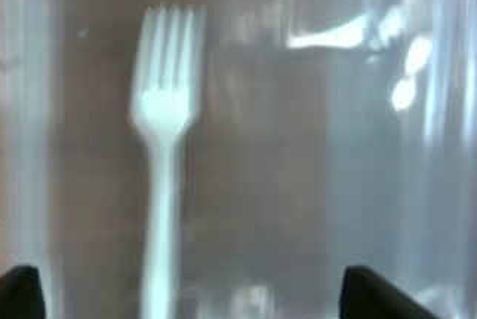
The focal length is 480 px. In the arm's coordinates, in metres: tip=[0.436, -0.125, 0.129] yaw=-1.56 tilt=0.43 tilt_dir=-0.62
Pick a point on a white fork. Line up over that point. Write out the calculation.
White fork: pixel (168, 71)
Spot straight below the gripper: (117, 158)
Gap right in the image ≈ 0.023 m
Gap up in the image ≈ 0.041 m
Image right, in the arm's axes = (cos(yaw), sin(yaw)) = (cos(-1.56), sin(-1.56)) = (0.011, -1.000)
Image up, in the arm's axes = (-sin(yaw), cos(yaw)) = (1.000, 0.011)
Move = gap right * image right + gap up * image up = 0.023 * (0.011, -1.000) + 0.041 * (1.000, 0.011) = (0.041, -0.023) m
New position = tip + move = (0.436, -0.125) + (0.041, -0.023) = (0.477, -0.148) m
Distance to move = sqrt(0.041^2 + (-0.023)^2) = 0.047 m
Already lined up (within 0.02 m)? 0.047 >= 0.02, so no
